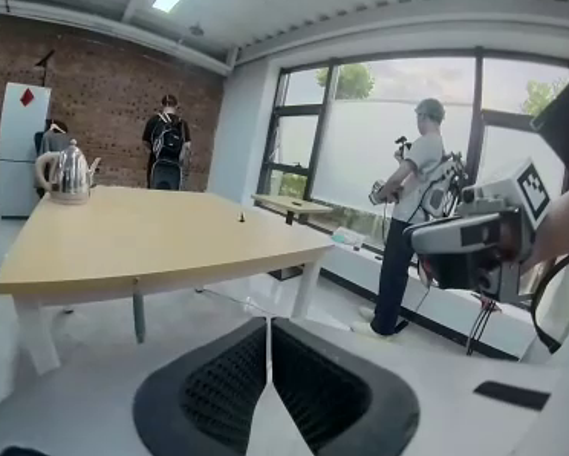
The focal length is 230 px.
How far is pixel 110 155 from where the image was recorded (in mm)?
2476

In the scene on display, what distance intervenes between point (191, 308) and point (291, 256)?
98.5 centimetres

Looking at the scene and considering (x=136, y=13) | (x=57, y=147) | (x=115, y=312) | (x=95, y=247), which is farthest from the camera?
(x=136, y=13)

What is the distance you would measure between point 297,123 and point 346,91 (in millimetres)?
784

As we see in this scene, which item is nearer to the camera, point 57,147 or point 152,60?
point 57,147

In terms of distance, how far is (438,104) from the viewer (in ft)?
3.804

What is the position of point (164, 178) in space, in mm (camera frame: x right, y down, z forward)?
(-1248, -514, 2171)

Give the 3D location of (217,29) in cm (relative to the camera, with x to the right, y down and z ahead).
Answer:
(-85.4, -269.9, 242.1)

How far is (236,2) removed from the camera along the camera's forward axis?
71.80 inches

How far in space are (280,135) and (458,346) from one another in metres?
3.083

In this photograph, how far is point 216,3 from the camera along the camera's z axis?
1848mm

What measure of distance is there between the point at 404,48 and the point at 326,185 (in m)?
1.680

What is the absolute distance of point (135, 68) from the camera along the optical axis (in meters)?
2.303

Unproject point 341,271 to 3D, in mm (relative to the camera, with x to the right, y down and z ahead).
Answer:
(557, 424, 2214)

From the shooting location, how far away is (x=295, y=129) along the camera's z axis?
9.578ft

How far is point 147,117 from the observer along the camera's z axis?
2.679 metres

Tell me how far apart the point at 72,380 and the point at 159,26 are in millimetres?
3846

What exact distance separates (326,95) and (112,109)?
9.007ft

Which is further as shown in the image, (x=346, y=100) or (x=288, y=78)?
(x=288, y=78)

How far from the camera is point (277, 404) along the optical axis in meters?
0.867

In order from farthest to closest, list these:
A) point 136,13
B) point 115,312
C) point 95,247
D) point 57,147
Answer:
point 136,13 > point 57,147 > point 115,312 > point 95,247

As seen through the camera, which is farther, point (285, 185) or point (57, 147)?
point (285, 185)

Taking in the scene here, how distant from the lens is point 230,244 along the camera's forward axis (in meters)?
0.647
